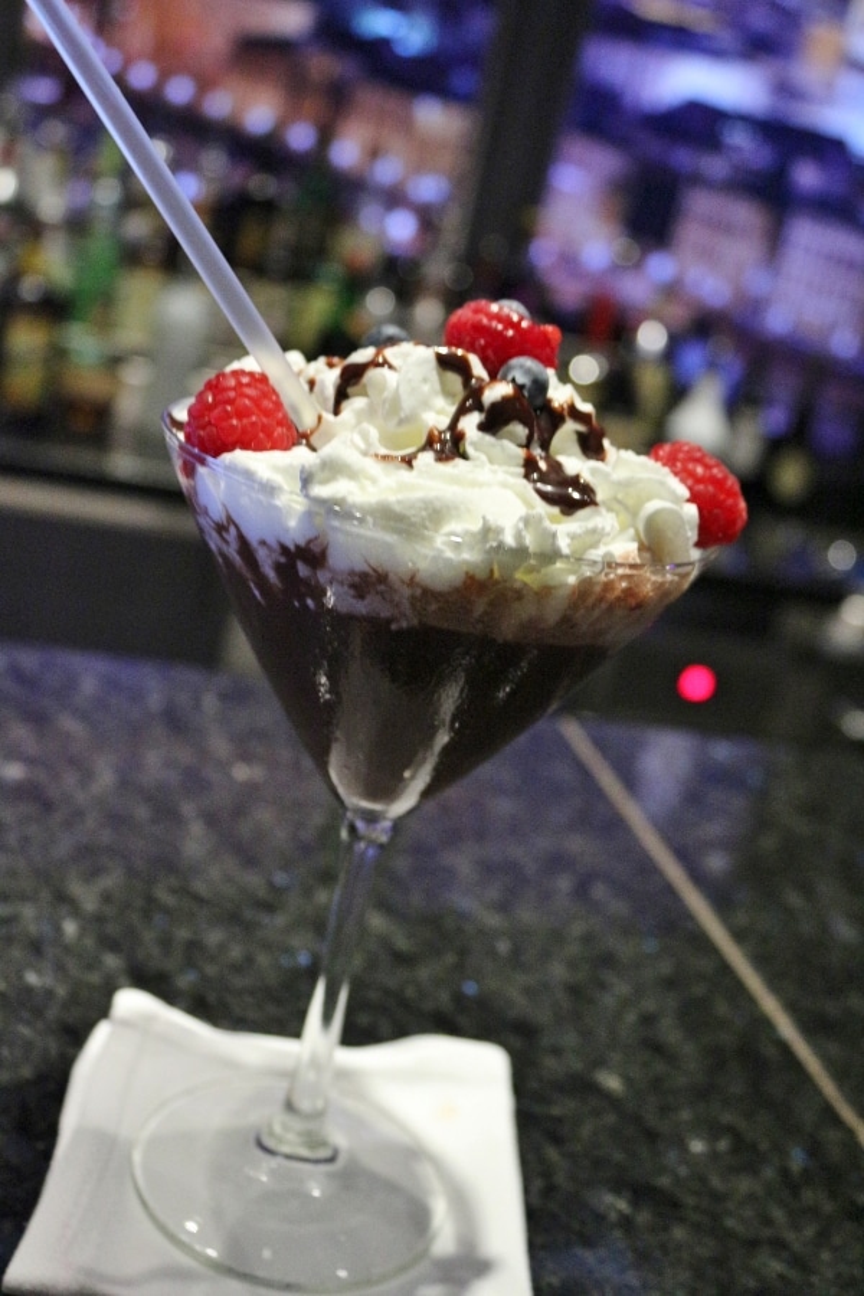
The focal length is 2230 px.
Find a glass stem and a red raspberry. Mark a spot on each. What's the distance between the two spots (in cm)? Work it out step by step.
Glass stem: pixel (330, 998), depth ~ 46.1 cm
Red raspberry: pixel (500, 334), depth ~ 46.9 cm
Gap across the image ~ 14.3 cm
Depth gap = 46.9 - 46.1 = 0.8 cm
Total distance = sqrt(gap across the image**2 + depth gap**2) = sqrt(14.3**2 + 0.8**2) = 14.3 cm
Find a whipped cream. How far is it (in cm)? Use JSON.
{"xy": [447, 475], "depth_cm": 42.3}
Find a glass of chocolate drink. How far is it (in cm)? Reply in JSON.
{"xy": [393, 729], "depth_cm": 44.8}
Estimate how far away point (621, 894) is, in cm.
60.2
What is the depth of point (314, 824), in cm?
59.9
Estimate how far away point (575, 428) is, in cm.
46.2
